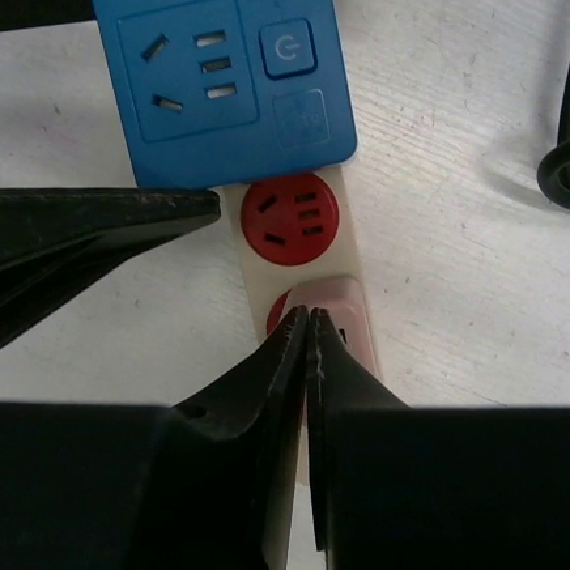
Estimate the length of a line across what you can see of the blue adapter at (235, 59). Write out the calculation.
Actual size ≈ 5.8 cm
Opposite edges: (112, 82), (339, 40)
Apparent size = √((339 - 112)² + (82 - 40)²) = 231 px
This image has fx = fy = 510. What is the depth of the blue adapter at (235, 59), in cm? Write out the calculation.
Depth = focal length · actual size / apparent size = 510 · 5.8 / 231 = 12.8 cm
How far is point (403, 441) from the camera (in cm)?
3.3
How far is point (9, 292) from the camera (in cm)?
11.8
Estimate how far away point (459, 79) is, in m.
0.212
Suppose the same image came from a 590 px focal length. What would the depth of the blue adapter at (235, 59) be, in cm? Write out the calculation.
Depth = focal length · actual size / apparent size = 590 · 5.8 / 231 = 14.8 cm
